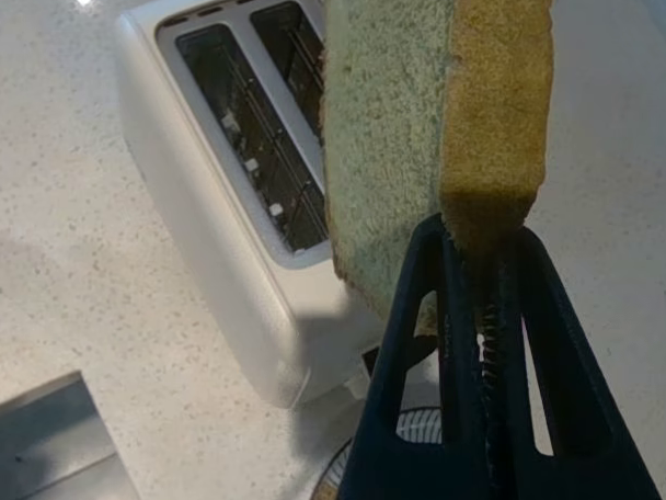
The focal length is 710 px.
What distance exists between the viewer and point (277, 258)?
35.4cm

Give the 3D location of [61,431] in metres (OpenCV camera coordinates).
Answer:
(-0.176, 0.119, 0.474)

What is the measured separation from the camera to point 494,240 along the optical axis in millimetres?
107

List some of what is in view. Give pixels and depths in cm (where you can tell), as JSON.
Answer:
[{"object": "toaster", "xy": [227, 171], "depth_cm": 36.7}, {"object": "bread", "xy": [434, 60]}]

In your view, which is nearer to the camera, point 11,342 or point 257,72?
point 257,72

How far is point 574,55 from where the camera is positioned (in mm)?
658

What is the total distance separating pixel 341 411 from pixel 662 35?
0.50 metres

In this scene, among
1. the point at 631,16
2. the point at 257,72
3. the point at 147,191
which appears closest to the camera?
the point at 257,72

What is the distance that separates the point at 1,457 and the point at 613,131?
56.0cm

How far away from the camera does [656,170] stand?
638 millimetres

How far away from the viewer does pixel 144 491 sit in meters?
0.47

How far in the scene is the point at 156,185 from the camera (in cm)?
45.5

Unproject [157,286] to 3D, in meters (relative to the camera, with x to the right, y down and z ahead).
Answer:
(-0.122, 0.026, 0.510)

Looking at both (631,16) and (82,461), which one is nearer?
(82,461)

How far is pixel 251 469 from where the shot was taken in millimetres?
483

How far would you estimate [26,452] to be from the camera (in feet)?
1.53

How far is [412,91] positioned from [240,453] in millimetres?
409

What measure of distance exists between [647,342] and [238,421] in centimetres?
34.7
